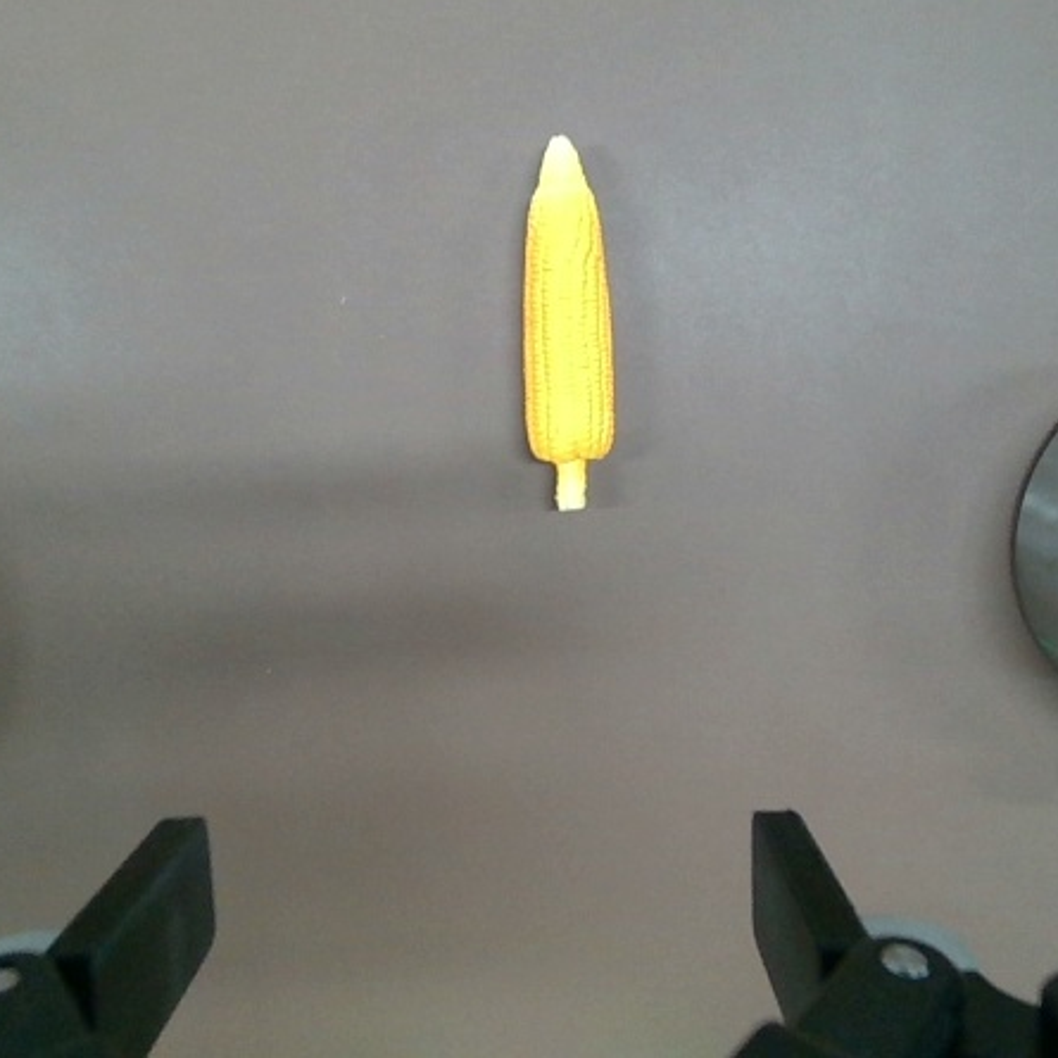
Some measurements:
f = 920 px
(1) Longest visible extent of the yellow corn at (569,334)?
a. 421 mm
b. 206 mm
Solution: b
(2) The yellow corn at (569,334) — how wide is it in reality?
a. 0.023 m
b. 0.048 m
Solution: b
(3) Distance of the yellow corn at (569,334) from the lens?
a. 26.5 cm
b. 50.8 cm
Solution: b
